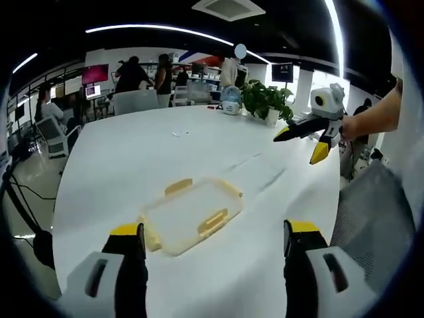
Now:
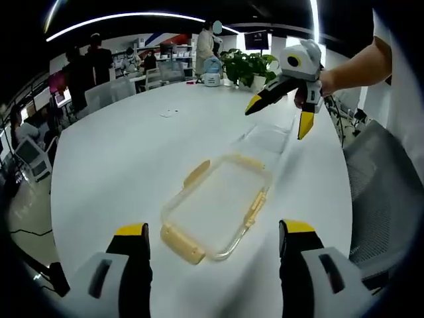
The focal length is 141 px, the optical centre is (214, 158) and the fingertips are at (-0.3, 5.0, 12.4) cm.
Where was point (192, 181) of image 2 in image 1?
[172, 192]
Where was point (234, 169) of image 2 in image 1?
[212, 191]
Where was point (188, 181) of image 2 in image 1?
[168, 191]
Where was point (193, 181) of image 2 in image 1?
[173, 192]
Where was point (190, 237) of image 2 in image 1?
[156, 232]
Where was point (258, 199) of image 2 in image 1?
[216, 218]
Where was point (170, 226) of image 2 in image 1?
[144, 219]
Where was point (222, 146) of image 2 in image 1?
[213, 170]
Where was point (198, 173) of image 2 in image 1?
[179, 187]
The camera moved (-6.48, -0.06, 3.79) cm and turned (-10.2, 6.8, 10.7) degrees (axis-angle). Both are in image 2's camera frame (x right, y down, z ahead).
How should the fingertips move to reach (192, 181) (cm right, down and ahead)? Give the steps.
In image 1: (172, 192)
Lens distortion: too large to triangulate
Depth ≈ 20.5 cm
Right of the camera = (x - centre x) * depth / focal length = (192 - 214) * 20.5 / 141 = -3.2 cm
Down from the camera = (y - centre y) * depth / focal length = (181 - 158) * 20.5 / 141 = 3.3 cm
From the fingertips = (right, down, depth) - fingertips = (-3.2, 3.3, 20.5) - (-0.3, 5.0, 12.4) = (-2.9, -1.7, 8.1) cm
Between the fingers? no
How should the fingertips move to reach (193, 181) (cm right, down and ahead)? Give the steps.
In image 1: (173, 192)
Lens distortion: small
Corrected for the turn = (173, 192) rotated by (10.2, -6.8, -10.7) degrees = (161, 176)
Parallax in x = 161 - 193 = -32 px
Pixels from centre = 161 - 214 = -53 px
Depth = (focal length * move right - pixels from centre * move ahead) / parallax = (141 * (-6.48) - (-53) * 3.79) / (-32) = (-913.68 - (-200.87)) / (-32) = -712.81 / (-32) = 22.3 cm
Right of the camera ≈ -3.5 cm
Down from the camera ≈ 3.7 cm
From the fingertips = (right, down, depth) - fingertips = (-3.5, 3.7, 22.3) - (-0.3, 5.0, 12.4) = (-3.2, -1.3, 9.9) cm
Between the fingers? no
